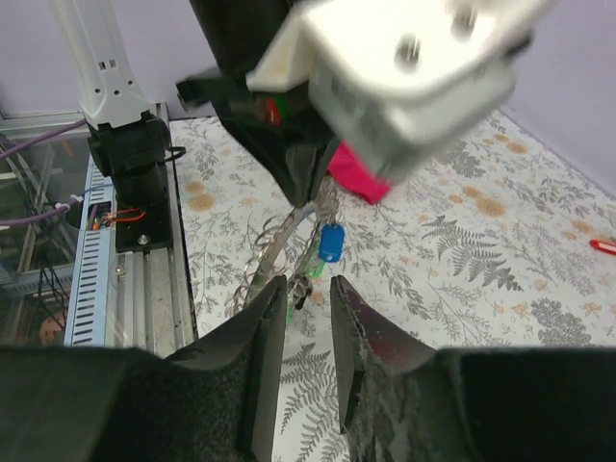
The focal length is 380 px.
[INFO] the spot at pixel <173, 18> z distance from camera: 66.5 centimetres
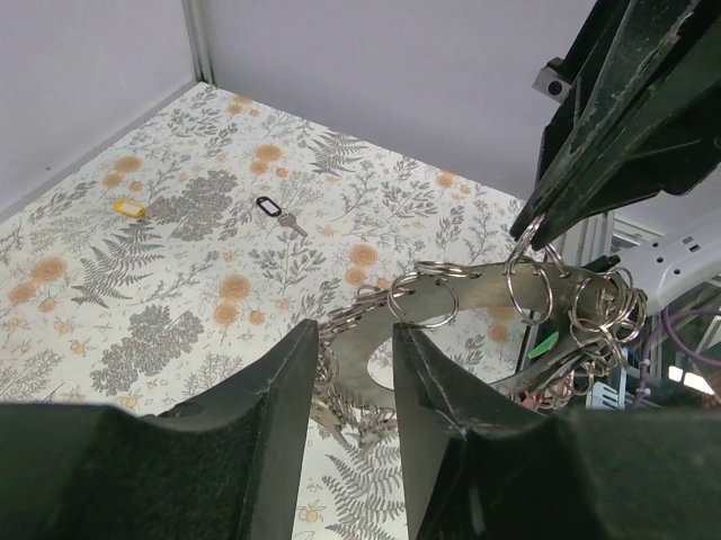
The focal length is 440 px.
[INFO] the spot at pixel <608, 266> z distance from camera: 45.0 centimetres
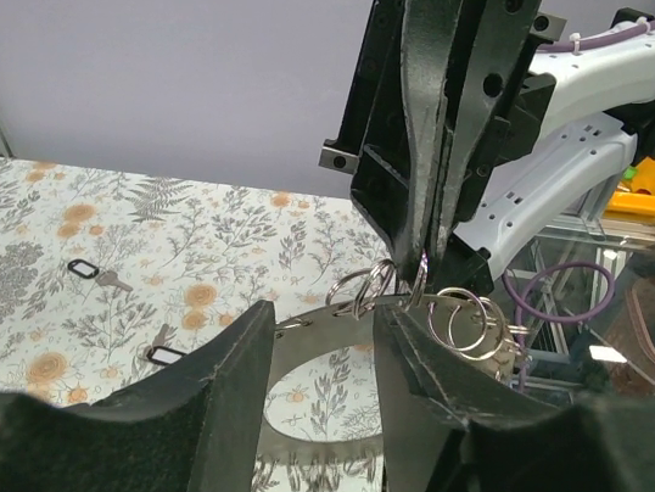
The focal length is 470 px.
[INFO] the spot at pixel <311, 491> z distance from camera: 42.5 centimetres
